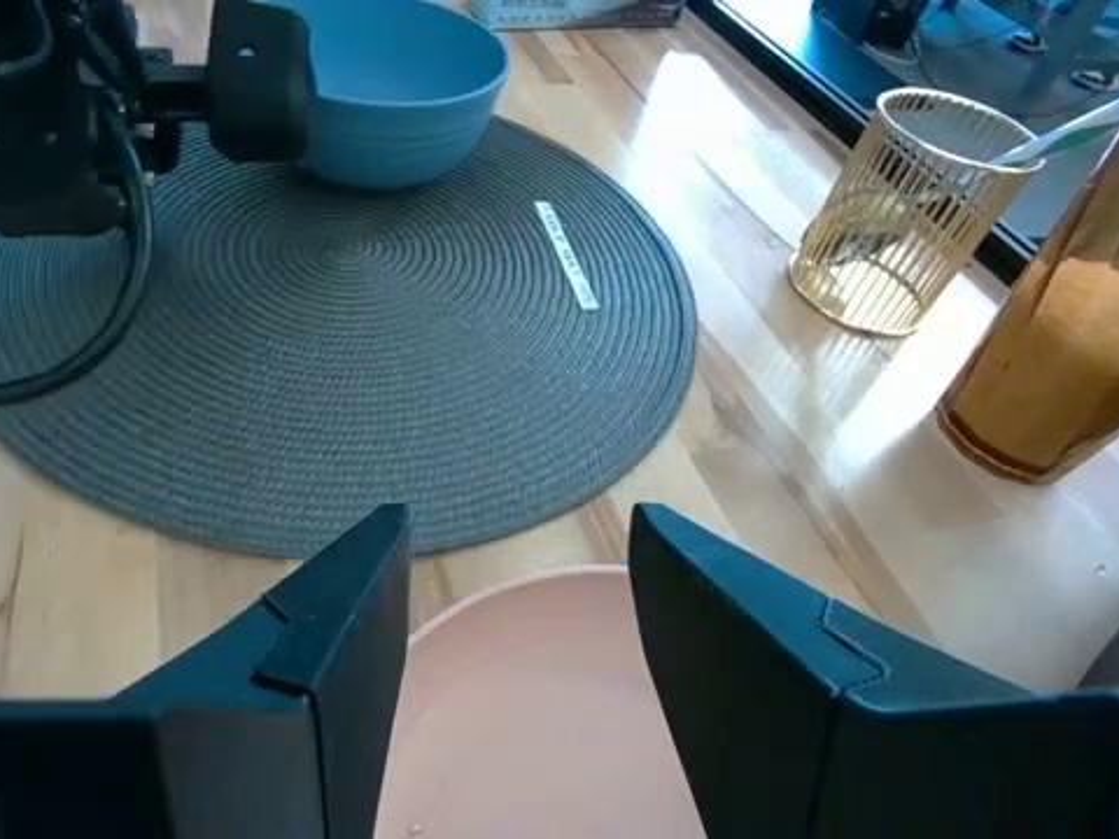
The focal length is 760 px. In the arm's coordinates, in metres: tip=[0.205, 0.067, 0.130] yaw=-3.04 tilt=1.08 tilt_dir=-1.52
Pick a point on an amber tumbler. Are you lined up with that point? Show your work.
Amber tumbler: at (1094, 348)
Going straight down, the gripper lands at: (460, 813)
Gap right in the image ≈ 0.243 m
Gap up in the image ≈ 0.157 m
Image right, in the arm's axes = (cos(yaw), sin(yaw)) = (cos(-3.04), sin(-3.04)) = (-0.995, -0.101)
Image up, in the arm's axes = (-sin(yaw), cos(yaw)) = (0.101, -0.995)
Move = gap right × image right + gap up × image up = 0.243 × (-0.995, -0.101) + 0.157 × (0.101, -0.995) = (-0.226, -0.181) m
Goal = tip + move = (0.205, 0.067) + (-0.226, -0.181) = (-0.021, -0.114) m
Distance to move = √((-0.226)² + (-0.181)²) = 0.290 m
Lined up (within 0.02 m)? 0.290 ≥ 0.02, so no
